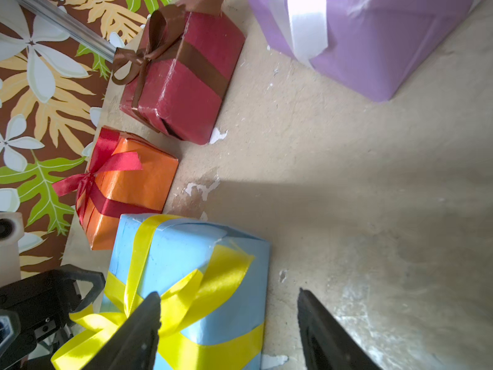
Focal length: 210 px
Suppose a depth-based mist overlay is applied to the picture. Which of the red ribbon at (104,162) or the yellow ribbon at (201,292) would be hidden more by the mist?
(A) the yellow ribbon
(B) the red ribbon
(B)
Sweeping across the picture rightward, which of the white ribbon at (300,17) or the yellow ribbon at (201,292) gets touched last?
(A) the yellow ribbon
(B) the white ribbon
(B)
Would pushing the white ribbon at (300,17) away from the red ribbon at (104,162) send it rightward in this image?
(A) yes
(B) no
(A)
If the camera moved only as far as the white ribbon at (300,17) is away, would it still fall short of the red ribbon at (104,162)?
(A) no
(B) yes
(B)
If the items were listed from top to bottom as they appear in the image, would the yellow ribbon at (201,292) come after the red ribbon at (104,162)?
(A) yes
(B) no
(A)
